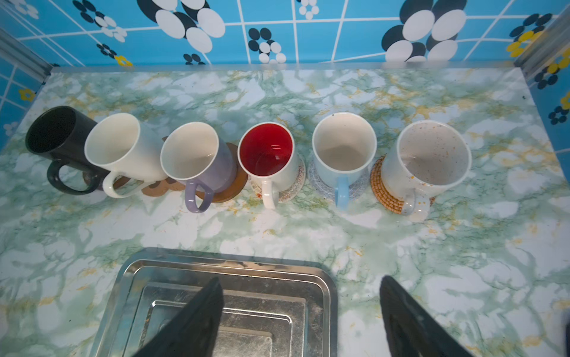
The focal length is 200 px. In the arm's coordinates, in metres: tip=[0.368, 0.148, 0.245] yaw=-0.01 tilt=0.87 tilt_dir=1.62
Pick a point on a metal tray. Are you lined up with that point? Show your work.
Metal tray: at (280, 309)
Going straight down, the gripper lands at: (305, 273)
Gap right in the picture ~ -0.038 m
Gap up in the picture ~ -0.045 m
Picture right, in the arm's axes = (cos(yaw), sin(yaw)) = (cos(-0.01), sin(-0.01)) = (1.000, -0.010)
Picture up, in the arm's axes = (-sin(yaw), cos(yaw)) = (0.010, 1.000)
Move = gap right * picture right + gap up * picture up = -0.038 * (1.000, -0.010) + (-0.045) * (0.010, 1.000) = (-0.038, -0.045) m
Goal = tip + move = (0.368, 0.148) + (-0.038, -0.045) = (0.330, 0.103) m
Length of the move = sqrt((-0.038)**2 + (-0.045)**2) = 0.059 m
Lined up (within 0.02 m)? 0.059 >= 0.02, so no
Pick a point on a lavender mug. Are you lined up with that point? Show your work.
Lavender mug: at (196, 160)
Going straight down, the gripper lands at: (305, 273)
Gap right in the picture ~ -0.187 m
Gap up in the picture ~ 0.165 m
Picture right, in the arm's axes = (cos(yaw), sin(yaw)) = (cos(-0.01), sin(-0.01)) = (1.000, -0.010)
Picture up, in the arm's axes = (-sin(yaw), cos(yaw)) = (0.010, 1.000)
Move = gap right * picture right + gap up * picture up = -0.187 * (1.000, -0.010) + 0.165 * (0.010, 1.000) = (-0.185, 0.167) m
Goal = tip + move = (0.368, 0.148) + (-0.185, 0.167) = (0.183, 0.315) m
Length of the move = sqrt((-0.185)**2 + 0.167**2) = 0.249 m
Lined up (within 0.02 m)? 0.249 >= 0.02, so no
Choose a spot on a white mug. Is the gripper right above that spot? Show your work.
White mug: at (111, 144)
Going straight down, the gripper lands at: (305, 273)
Gap right in the picture ~ -0.313 m
Gap up in the picture ~ 0.176 m
Picture right, in the arm's axes = (cos(yaw), sin(yaw)) = (cos(-0.01), sin(-0.01)) = (1.000, -0.010)
Picture up, in the arm's axes = (-sin(yaw), cos(yaw)) = (0.010, 1.000)
Move = gap right * picture right + gap up * picture up = -0.313 * (1.000, -0.010) + 0.176 * (0.010, 1.000) = (-0.311, 0.179) m
Goal = tip + move = (0.368, 0.148) + (-0.311, 0.179) = (0.057, 0.327) m
Length of the move = sqrt((-0.311)**2 + 0.179**2) = 0.359 m
Lined up (within 0.02 m)? 0.359 >= 0.02, so no
